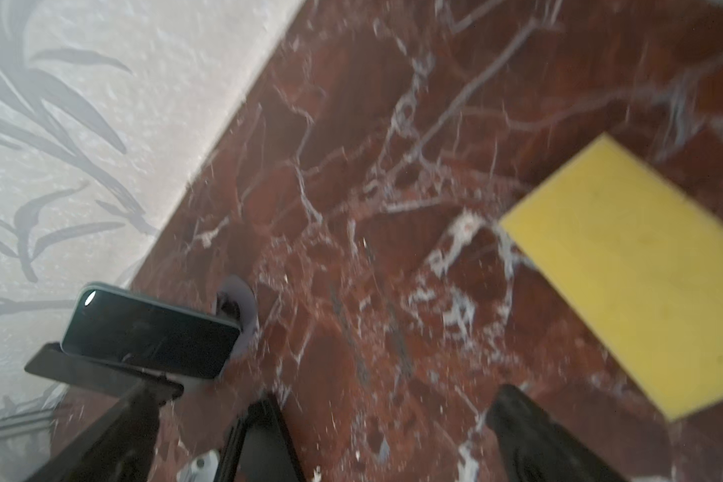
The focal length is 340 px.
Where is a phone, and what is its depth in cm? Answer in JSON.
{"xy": [124, 327], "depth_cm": 30.6}
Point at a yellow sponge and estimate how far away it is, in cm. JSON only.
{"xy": [697, 311], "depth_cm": 15.3}
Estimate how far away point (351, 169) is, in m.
0.325
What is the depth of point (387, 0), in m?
0.332
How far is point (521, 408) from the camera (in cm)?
8.1
